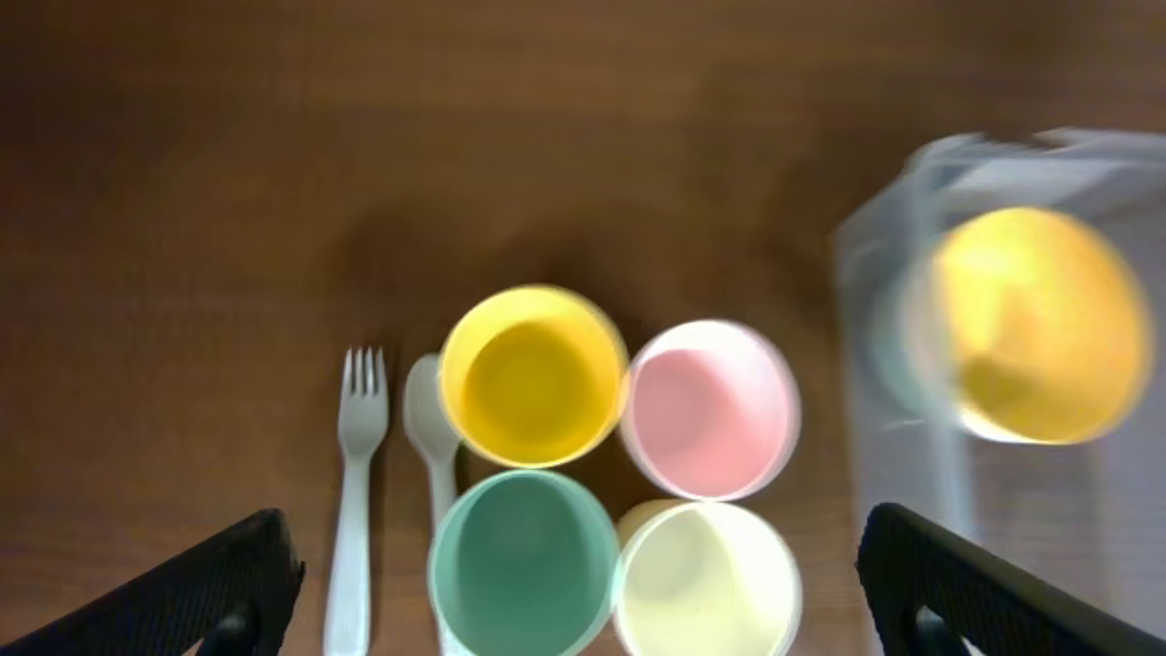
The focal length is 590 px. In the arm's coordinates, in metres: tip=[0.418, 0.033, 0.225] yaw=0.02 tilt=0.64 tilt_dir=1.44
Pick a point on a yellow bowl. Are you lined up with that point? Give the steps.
Yellow bowl: at (1043, 301)
Where the gripper would land if lowered vertically: (543, 476)
Offset right in the picture ≈ 0.287 m
Offset up in the picture ≈ 0.093 m
Picture right, in the arm's axes = (cos(yaw), sin(yaw)) = (cos(0.02), sin(0.02)) = (1.000, 0.020)
Picture up, in the arm's axes = (-sin(yaw), cos(yaw)) = (-0.020, 1.000)
Move = offset right * picture right + offset up * picture up = 0.287 * (1.000, 0.020) + 0.093 * (-0.020, 1.000) = (0.285, 0.099) m
Target = tip + move = (0.418, 0.033) + (0.285, 0.099) = (0.703, 0.132) m
Distance to move = sqrt(0.285^2 + 0.099^2) = 0.302 m
Lined up (within 0.02 m)? 0.302 >= 0.02, so no
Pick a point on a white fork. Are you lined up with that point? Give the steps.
White fork: at (361, 425)
Where the gripper would land if lowered vertically: (543, 476)
Offset right in the picture ≈ -0.094 m
Offset up in the picture ≈ 0.021 m
Picture right, in the arm's axes = (cos(yaw), sin(yaw)) = (cos(0.02), sin(0.02)) = (1.000, 0.020)
Picture up, in the arm's axes = (-sin(yaw), cos(yaw)) = (-0.020, 1.000)
Move = offset right * picture right + offset up * picture up = -0.094 * (1.000, 0.020) + 0.021 * (-0.020, 1.000) = (-0.094, 0.019) m
Target = tip + move = (0.418, 0.033) + (-0.094, 0.019) = (0.324, 0.052) m
Distance to move = sqrt((-0.094)^2 + 0.019^2) = 0.096 m
Lined up (within 0.02 m)? 0.096 >= 0.02, so no
